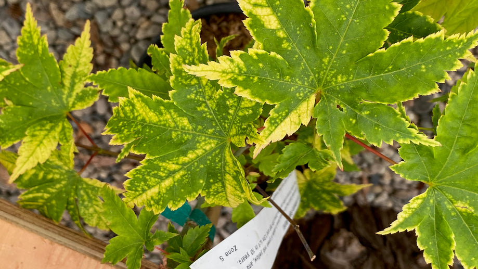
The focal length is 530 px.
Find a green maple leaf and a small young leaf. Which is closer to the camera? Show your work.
Green maple leaf: pixel (333, 48), depth ~ 17.7 cm
Small young leaf: pixel (129, 233), depth ~ 19.9 cm
Comparison: 17.7 < 19.9
Answer: green maple leaf
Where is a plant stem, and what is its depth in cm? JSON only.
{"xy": [291, 222], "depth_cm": 21.4}
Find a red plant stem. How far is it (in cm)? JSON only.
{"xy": [370, 149], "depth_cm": 19.8}
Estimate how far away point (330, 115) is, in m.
0.181
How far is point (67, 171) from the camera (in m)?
0.235
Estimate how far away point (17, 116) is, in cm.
22.0
